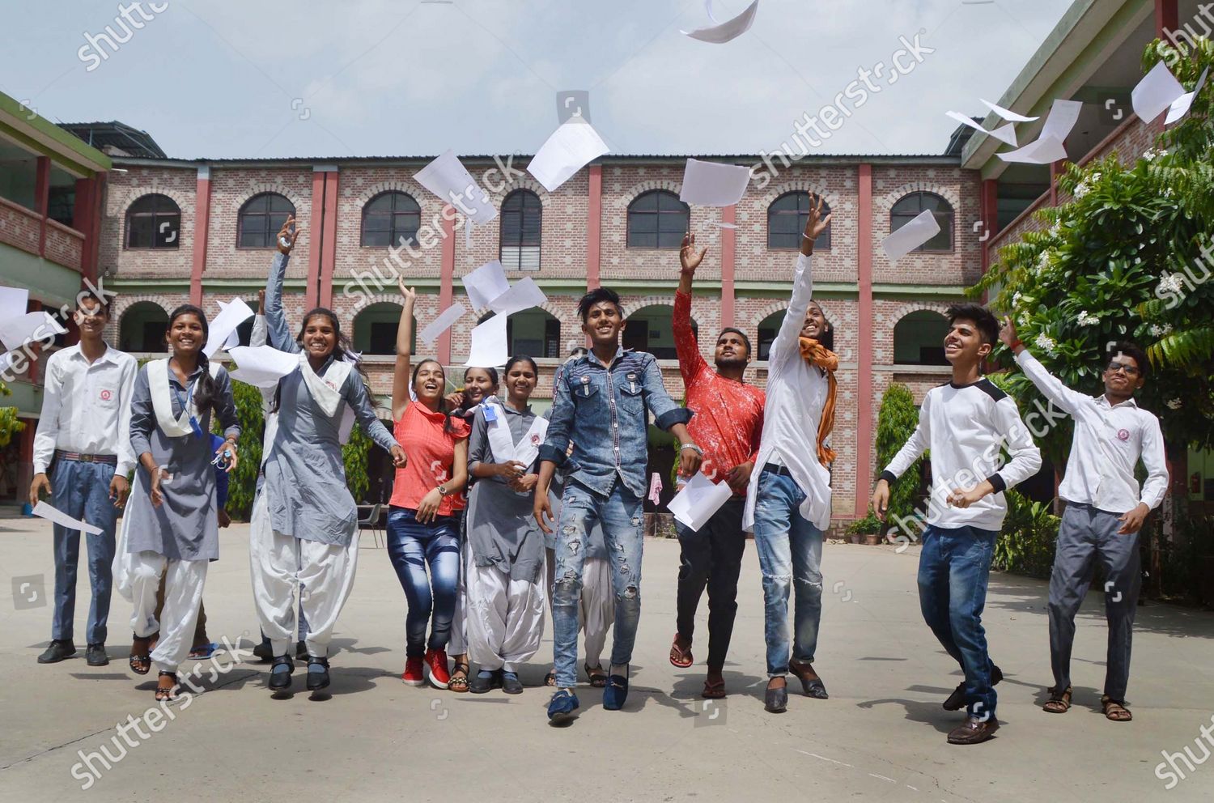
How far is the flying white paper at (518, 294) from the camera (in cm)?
619.5
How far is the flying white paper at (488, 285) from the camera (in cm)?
614.5
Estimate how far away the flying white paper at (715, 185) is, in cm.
536.7
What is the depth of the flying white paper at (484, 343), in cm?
614.5
